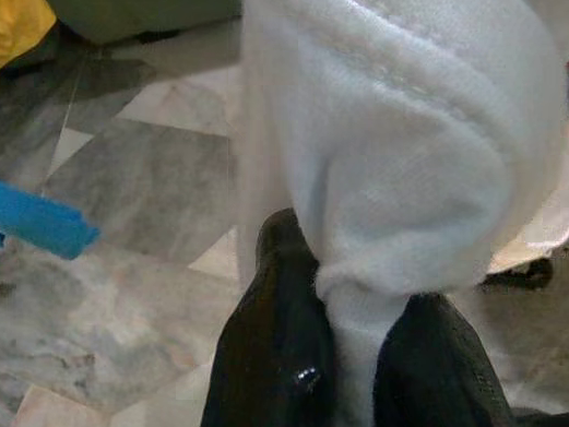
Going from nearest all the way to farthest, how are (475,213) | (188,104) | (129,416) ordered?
(475,213) < (129,416) < (188,104)

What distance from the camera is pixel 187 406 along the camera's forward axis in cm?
80.2

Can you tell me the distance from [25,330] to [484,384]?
42.01 inches

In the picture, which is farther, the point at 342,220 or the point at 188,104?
the point at 188,104

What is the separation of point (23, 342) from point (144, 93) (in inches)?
24.20

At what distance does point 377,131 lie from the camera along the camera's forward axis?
5.7cm

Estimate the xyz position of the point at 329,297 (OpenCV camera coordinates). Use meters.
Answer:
(0.006, 0.012, 0.060)

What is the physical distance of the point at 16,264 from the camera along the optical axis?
994mm

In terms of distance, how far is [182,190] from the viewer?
957 mm

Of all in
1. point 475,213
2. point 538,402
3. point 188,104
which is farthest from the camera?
point 188,104

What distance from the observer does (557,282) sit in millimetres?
711

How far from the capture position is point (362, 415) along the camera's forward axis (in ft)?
0.200

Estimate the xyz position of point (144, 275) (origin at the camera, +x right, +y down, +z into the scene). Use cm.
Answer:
(-28.5, 12.7, 90.8)

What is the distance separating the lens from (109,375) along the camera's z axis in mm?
857

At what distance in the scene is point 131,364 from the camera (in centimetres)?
85.3

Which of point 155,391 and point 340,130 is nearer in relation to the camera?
point 340,130

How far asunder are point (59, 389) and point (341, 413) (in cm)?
97.8

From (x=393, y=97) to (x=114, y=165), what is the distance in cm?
105.6

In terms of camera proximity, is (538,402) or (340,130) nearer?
(340,130)

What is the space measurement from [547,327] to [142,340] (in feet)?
2.379

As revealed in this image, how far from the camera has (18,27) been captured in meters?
0.850

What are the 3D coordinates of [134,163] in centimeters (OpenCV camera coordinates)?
(-34.2, -11.5, 101.3)

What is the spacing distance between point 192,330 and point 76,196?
1.431 feet
